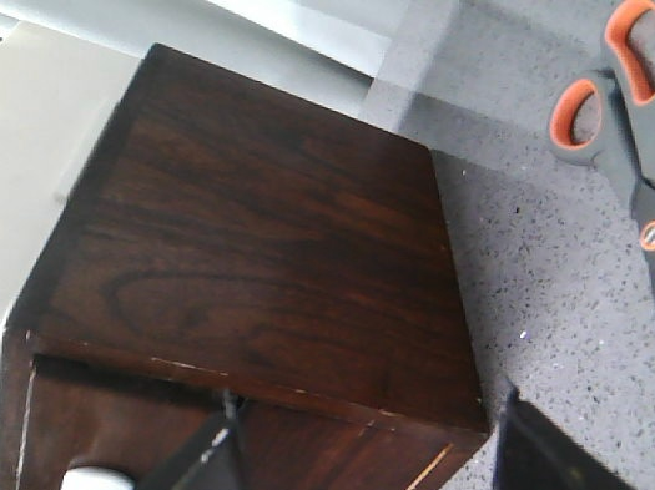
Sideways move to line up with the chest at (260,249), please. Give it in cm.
left: 4.9 cm
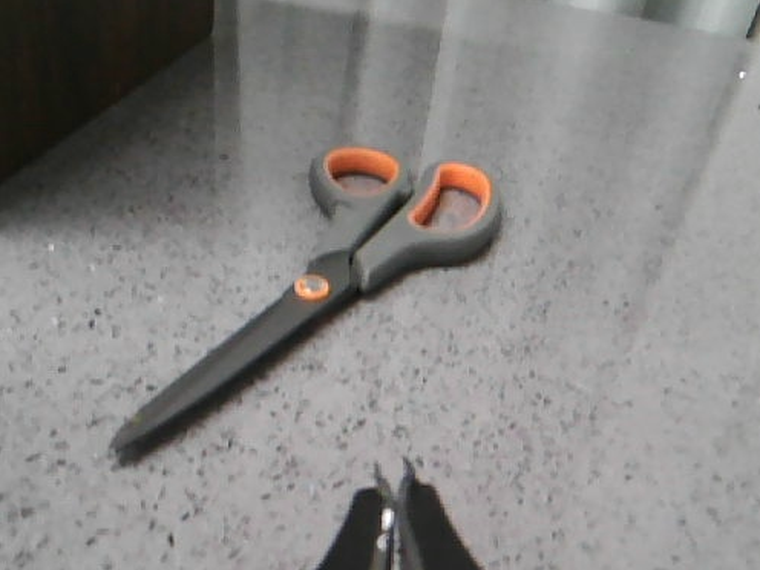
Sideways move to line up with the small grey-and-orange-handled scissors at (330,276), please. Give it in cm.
left: 1.9 cm
